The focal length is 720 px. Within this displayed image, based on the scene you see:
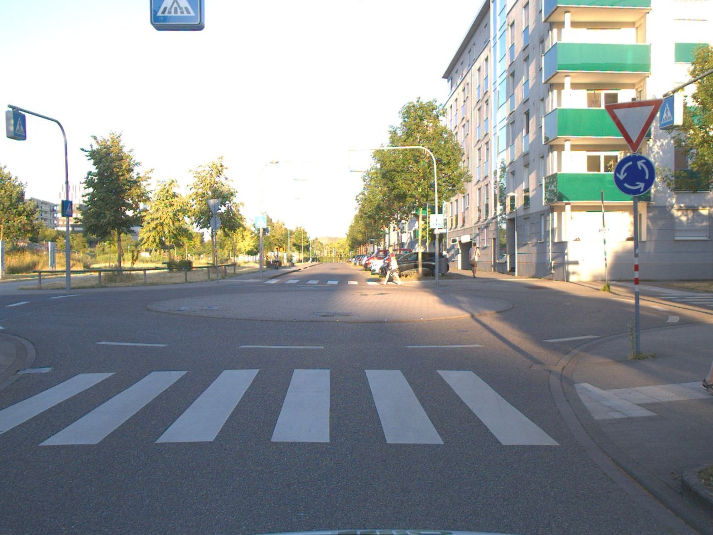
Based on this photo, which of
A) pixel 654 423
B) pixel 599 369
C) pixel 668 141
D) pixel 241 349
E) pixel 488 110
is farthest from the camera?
pixel 488 110

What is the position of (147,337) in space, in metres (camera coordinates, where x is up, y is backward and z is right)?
(-1.33, -14.38, -4.17)

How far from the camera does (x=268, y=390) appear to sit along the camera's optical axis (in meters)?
8.57

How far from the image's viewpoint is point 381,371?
10.0m

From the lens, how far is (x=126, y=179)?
32.9m

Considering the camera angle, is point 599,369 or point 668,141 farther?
point 668,141

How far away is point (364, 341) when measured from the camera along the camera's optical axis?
13636 millimetres

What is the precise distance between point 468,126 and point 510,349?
4765 cm

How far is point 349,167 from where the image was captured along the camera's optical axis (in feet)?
109

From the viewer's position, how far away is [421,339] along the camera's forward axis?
14088mm

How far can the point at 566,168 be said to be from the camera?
109 feet

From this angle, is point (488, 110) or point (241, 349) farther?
point (488, 110)

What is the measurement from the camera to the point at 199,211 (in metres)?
41.1

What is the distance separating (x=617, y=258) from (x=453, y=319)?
18.4m

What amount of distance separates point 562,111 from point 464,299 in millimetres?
13418

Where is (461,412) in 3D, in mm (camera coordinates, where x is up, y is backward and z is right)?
(-1447, -7532, 1097)

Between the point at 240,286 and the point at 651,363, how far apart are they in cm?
2327

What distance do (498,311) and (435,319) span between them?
2531 mm

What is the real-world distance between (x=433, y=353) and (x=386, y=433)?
5.23m

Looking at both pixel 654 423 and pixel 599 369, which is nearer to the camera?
pixel 654 423

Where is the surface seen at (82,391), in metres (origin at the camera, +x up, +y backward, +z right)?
(-1.44, -8.77, -3.34)

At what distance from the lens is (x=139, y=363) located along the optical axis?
11.0 meters

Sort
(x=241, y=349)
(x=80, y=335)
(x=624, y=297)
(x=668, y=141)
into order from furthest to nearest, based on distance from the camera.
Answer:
(x=668, y=141) → (x=624, y=297) → (x=80, y=335) → (x=241, y=349)
